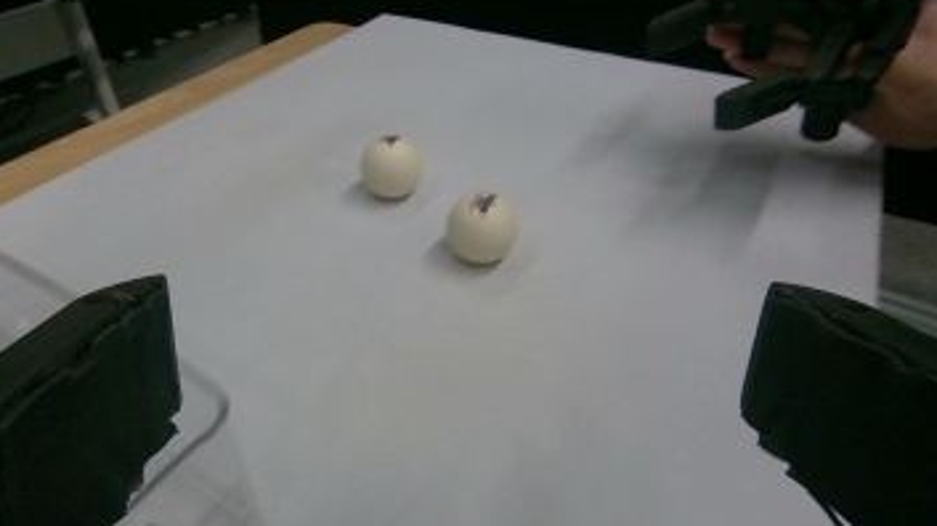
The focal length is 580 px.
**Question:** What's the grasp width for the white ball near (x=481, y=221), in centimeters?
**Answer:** about 3.9cm

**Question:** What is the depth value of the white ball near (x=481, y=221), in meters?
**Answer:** about 0.309m

